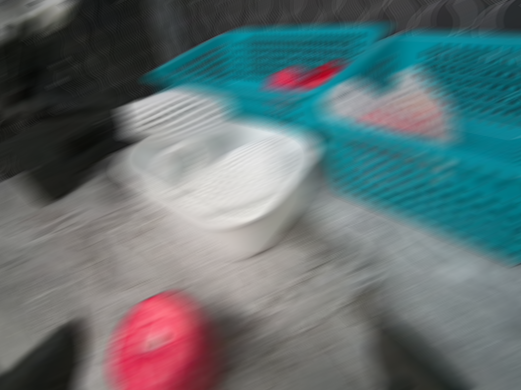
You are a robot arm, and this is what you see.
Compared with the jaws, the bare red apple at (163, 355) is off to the left.
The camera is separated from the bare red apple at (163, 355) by 7.5 in.
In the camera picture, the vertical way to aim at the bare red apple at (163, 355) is down.
